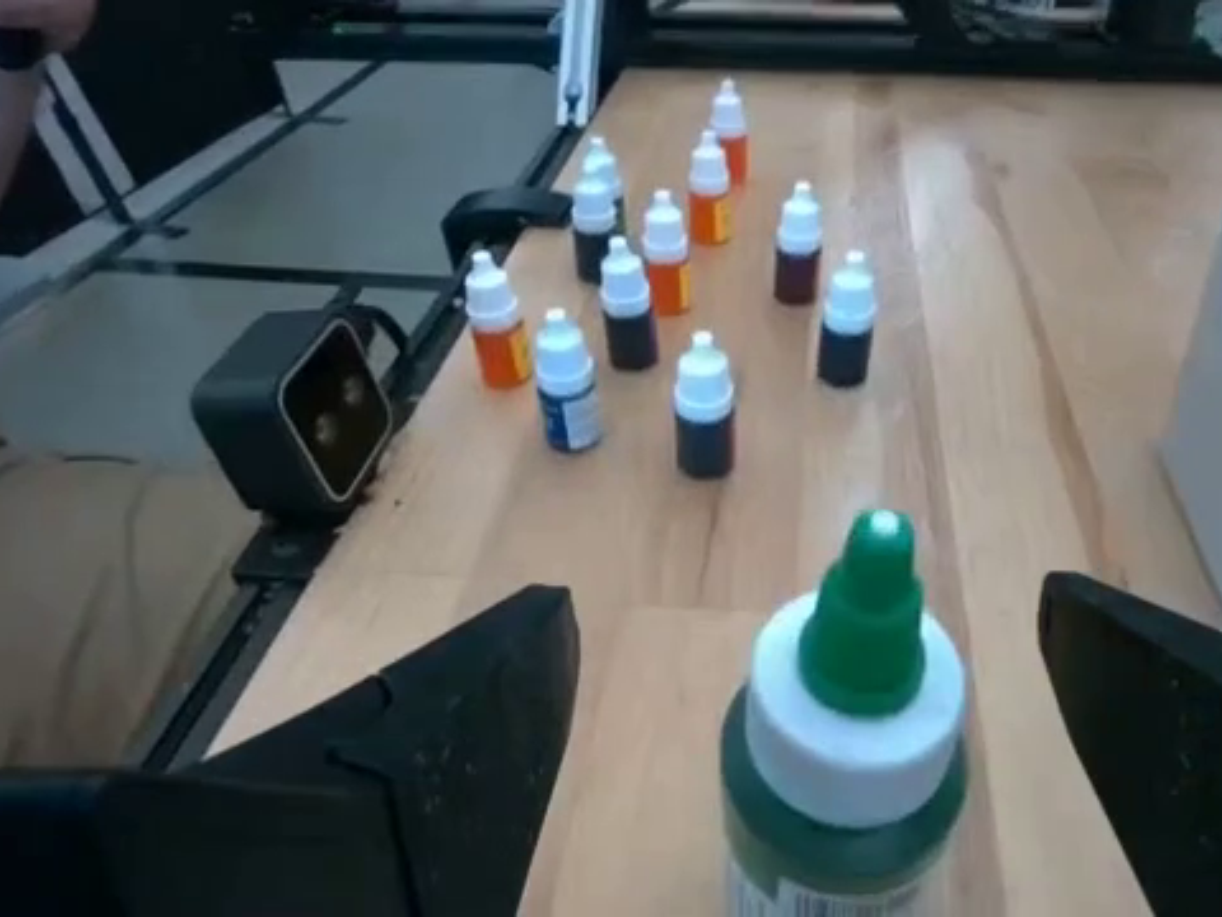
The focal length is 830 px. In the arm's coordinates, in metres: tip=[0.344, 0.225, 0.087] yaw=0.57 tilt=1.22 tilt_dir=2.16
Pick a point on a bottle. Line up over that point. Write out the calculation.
Bottle: at (856, 714)
Going straight down, the gripper lands at: (814, 601)
Gap right in the picture ≈ 0.003 m
Gap up in the picture ≈ -0.017 m
Picture right, in the arm's axes = (cos(yaw), sin(yaw)) = (cos(0.57), sin(0.57)) = (0.842, 0.540)
Picture up, in the arm's axes = (-sin(yaw), cos(yaw)) = (-0.540, 0.842)
Move = gap right × picture right + gap up × picture up = 0.003 × (0.842, 0.540) + (-0.017) × (-0.540, 0.842) = (0.012, -0.013) m
Goal = tip + move = (0.344, 0.225) + (0.012, -0.013) = (0.356, 0.212) m
Length of the move = √(0.012² + (-0.013)²) = 0.018 m
Already lined up (within 0.02 m)? 0.018 < 0.02, so yes
